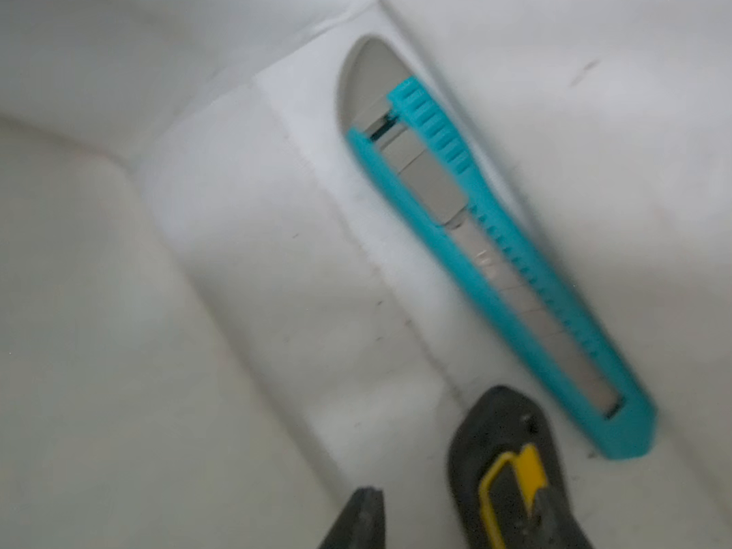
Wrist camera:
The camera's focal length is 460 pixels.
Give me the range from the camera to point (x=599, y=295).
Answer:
5.3in.
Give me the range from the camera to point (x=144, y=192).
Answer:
6.8in.
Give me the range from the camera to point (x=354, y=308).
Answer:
6.4in.
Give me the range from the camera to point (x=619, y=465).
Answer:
5.8in.
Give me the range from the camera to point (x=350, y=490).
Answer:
6.3in.
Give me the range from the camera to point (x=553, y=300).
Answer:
5.8in.
